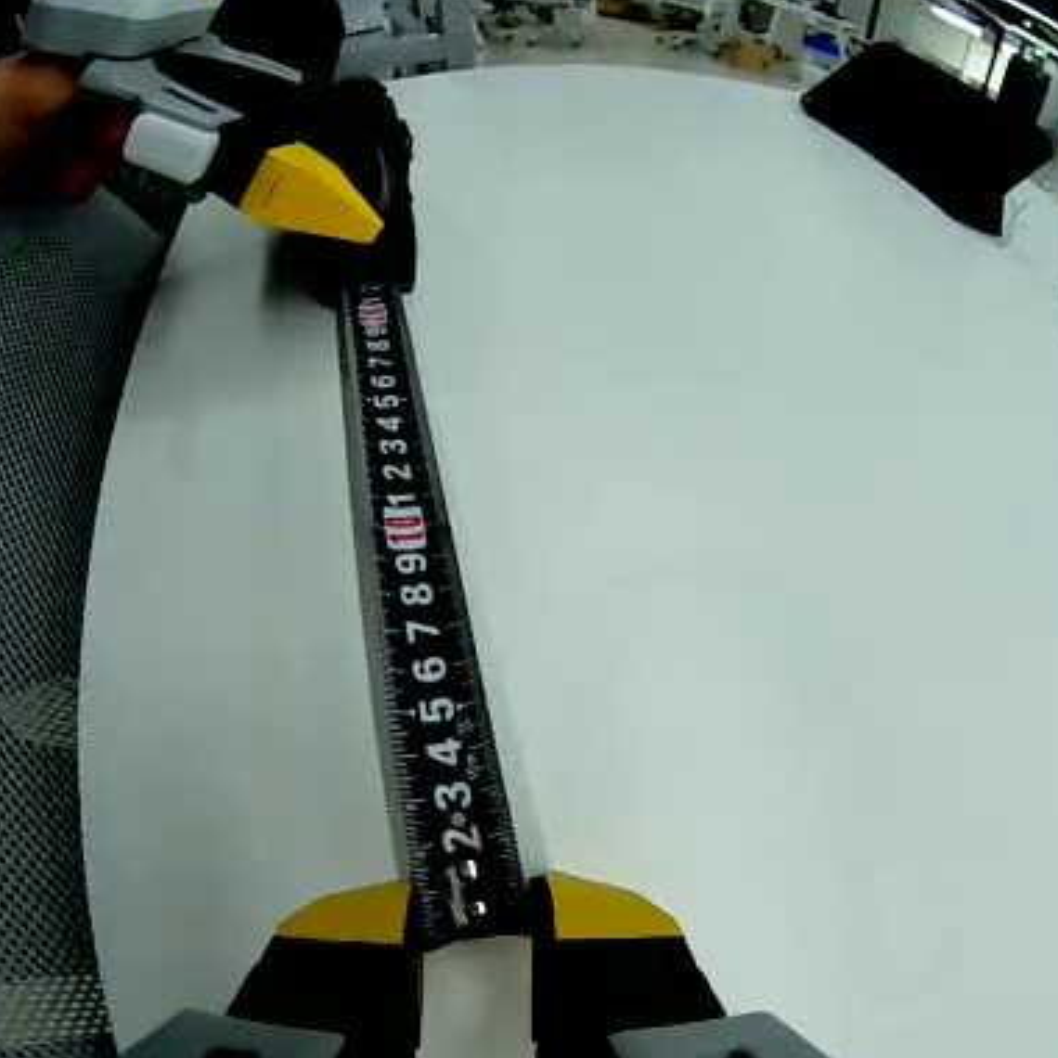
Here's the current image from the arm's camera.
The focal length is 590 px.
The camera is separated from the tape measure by 12cm.
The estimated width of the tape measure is 2cm.
